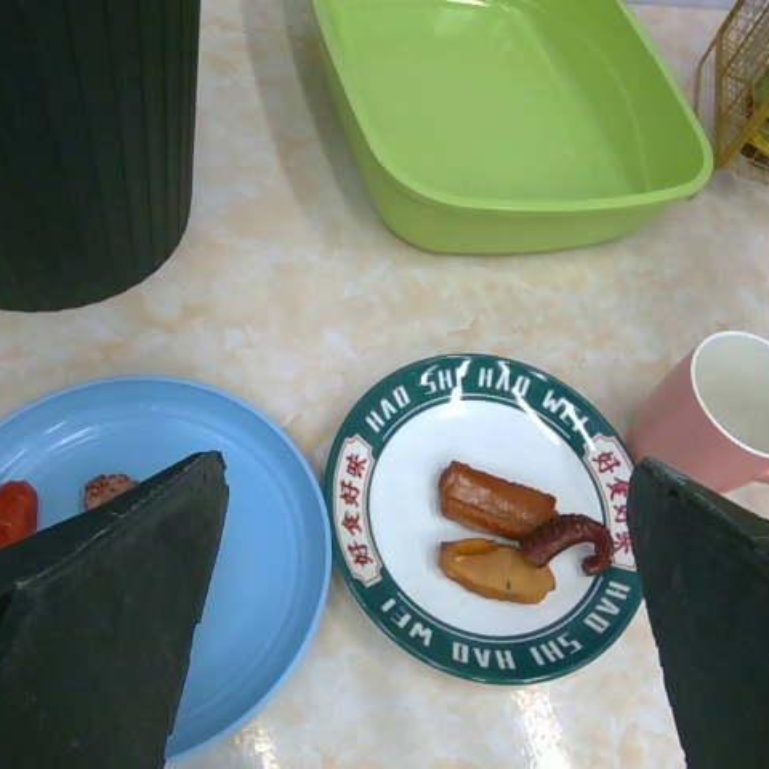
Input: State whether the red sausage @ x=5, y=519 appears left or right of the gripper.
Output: left
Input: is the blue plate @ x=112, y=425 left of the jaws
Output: yes
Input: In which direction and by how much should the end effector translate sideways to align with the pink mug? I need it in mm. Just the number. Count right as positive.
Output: 194
